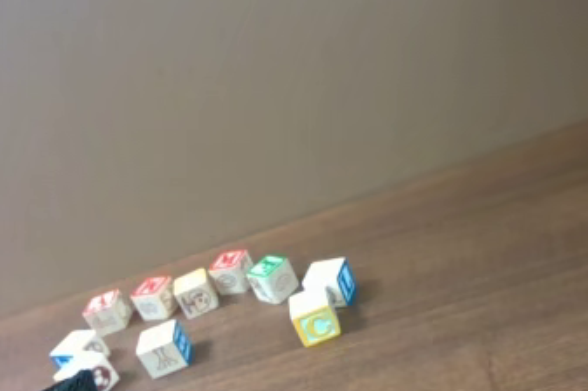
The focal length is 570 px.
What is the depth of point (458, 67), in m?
0.593
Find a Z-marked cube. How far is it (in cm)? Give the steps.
Location: (164, 351)
Endpoints: (154, 326), (173, 370)
Span in pixels = √((173 − 154)² + (370 − 326)²) = 48 px
Physical span ≈ 3.8 cm
Distance = focal length × physical span ÷ span in pixels = 570 × 3.8 ÷ 48 = 45.1 cm
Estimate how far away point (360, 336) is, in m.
0.419
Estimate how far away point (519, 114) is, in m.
0.622
